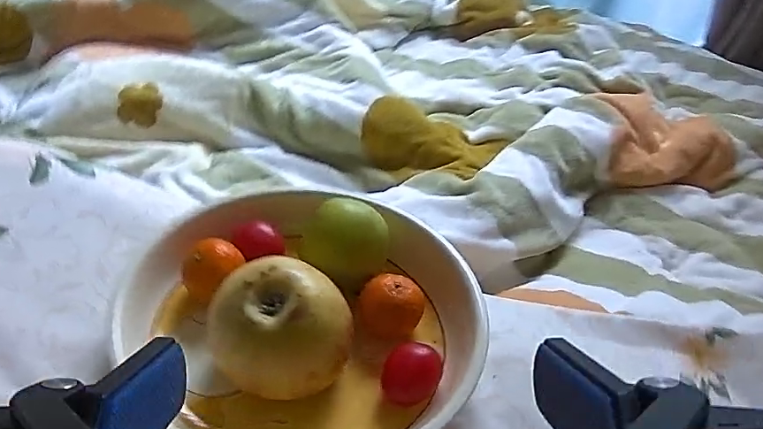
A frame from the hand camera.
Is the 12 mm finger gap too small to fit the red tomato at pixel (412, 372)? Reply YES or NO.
YES

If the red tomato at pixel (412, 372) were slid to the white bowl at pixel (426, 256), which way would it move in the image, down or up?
up

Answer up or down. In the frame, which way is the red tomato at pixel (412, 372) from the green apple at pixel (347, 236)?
down

